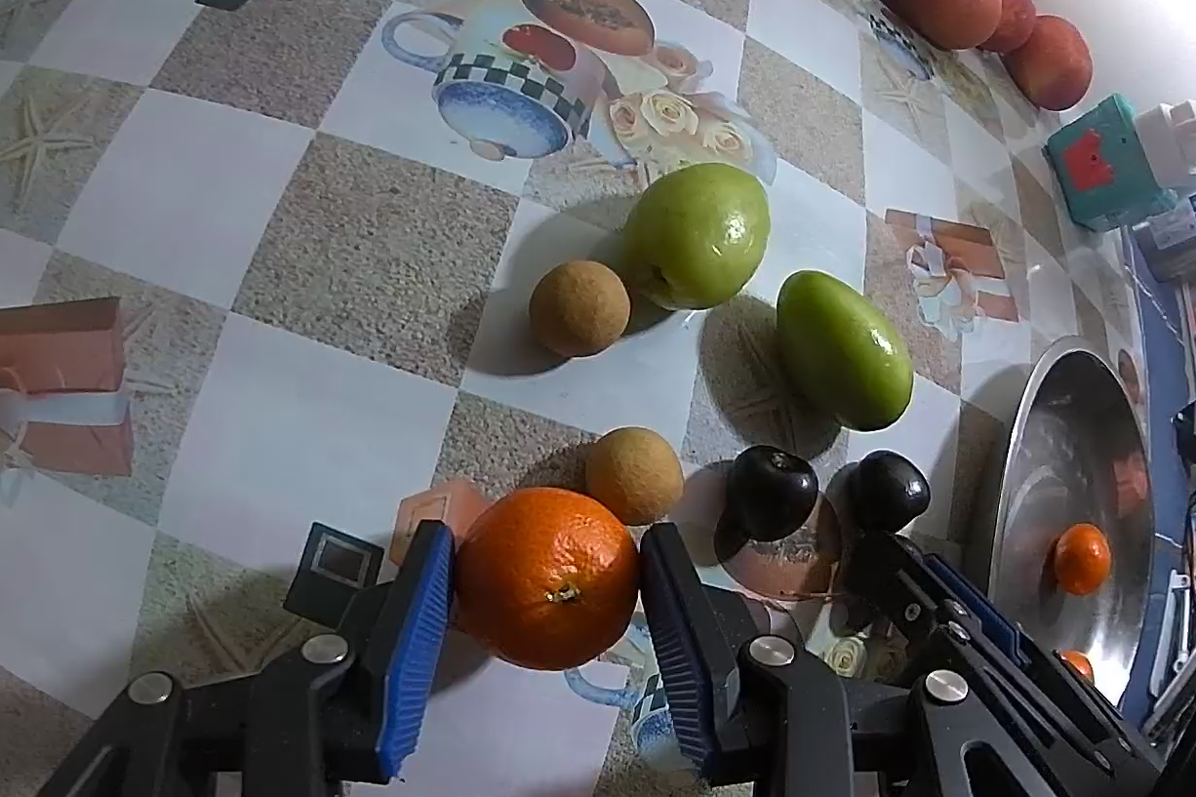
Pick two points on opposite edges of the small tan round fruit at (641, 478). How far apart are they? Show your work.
Physical size ≈ 2.6 cm
Opposite edges: (597, 441), (673, 505)
Size in the image = sqrt((673 - 597)^2 + (505 - 441)^2) = 99 px
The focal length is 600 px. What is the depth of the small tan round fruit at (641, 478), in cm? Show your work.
Distance = focal length * physical size / size in the image = 600 * 2.6 / 99 = 15.8 cm
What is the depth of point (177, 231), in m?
0.145
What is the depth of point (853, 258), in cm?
20.8
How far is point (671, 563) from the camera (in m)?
0.101
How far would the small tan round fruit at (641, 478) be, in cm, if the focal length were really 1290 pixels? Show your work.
Distance = focal length * physical size / size in the image = 1290 * 2.6 / 99 = 33.9 cm
